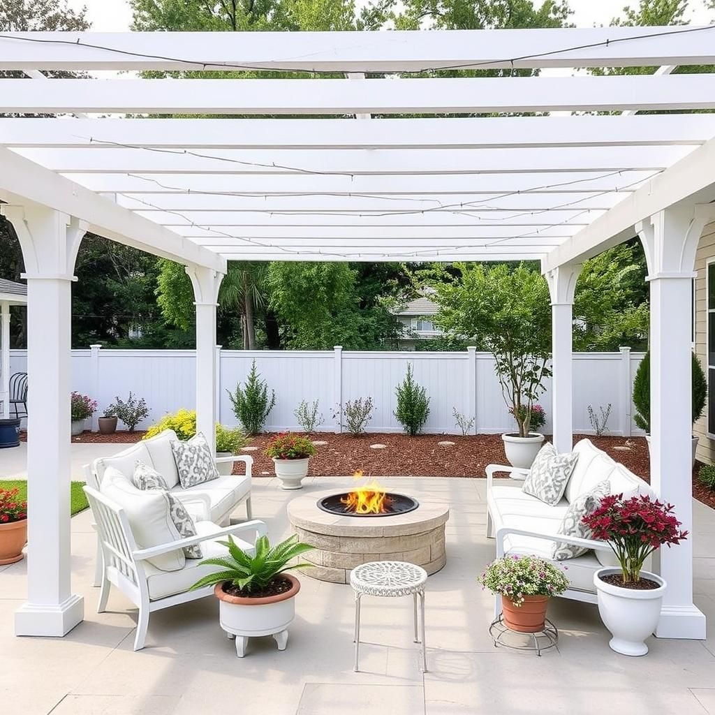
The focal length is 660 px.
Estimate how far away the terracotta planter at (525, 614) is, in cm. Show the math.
Opposite edges: (501, 613), (546, 613)
Actual size ≈ 27.3 cm
Size in the image = 546 - 501 = 45 px
Depth = focal length * actual size / size in the image = 660 * 27.3 / 45 = 400.4 cm
